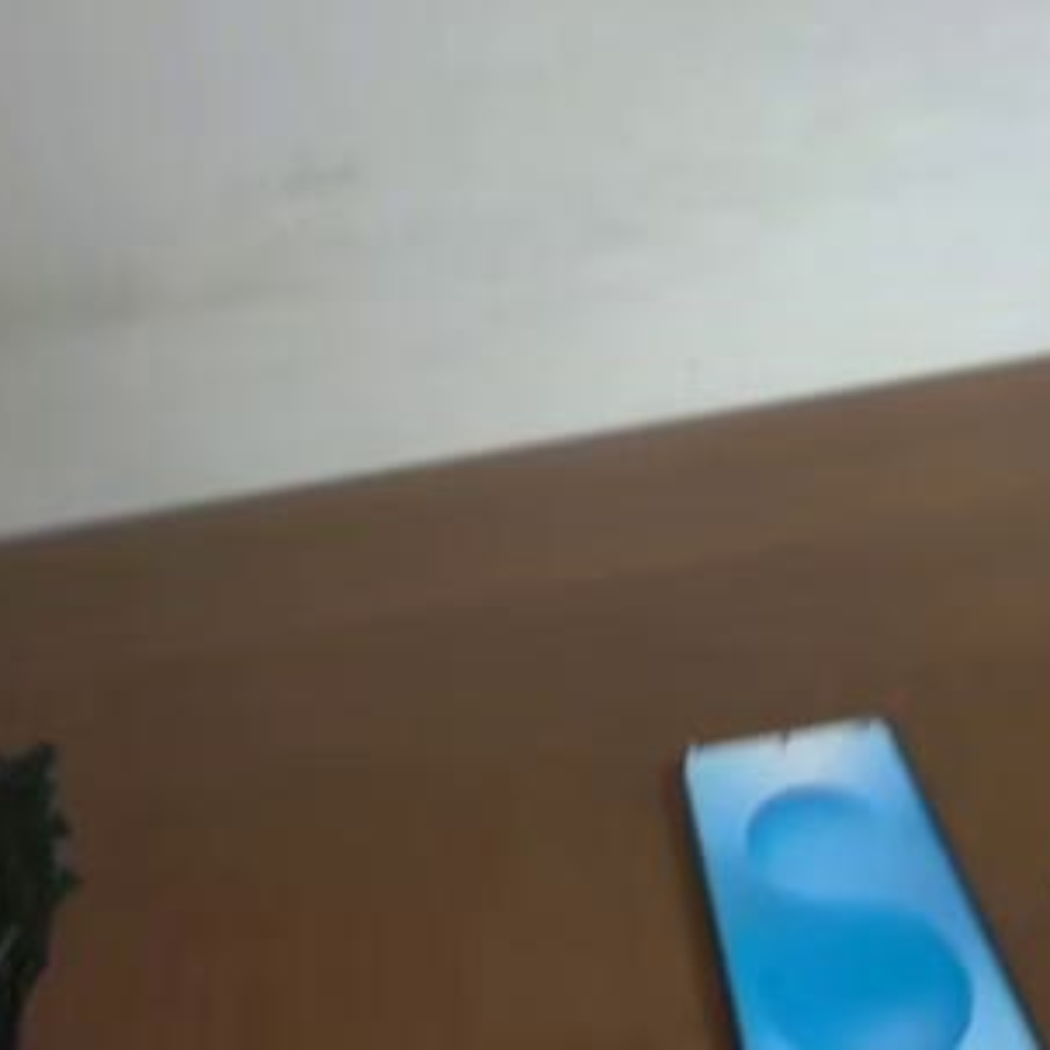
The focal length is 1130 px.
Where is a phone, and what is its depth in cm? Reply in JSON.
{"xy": [864, 968], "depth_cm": 31.1}
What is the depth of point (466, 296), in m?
0.615
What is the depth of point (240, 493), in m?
0.641
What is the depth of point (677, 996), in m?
0.317
